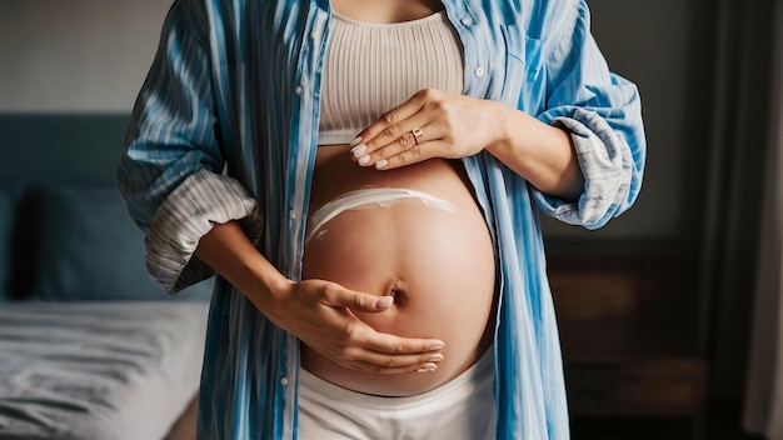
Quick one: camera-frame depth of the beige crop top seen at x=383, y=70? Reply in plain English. 169 cm from the camera.
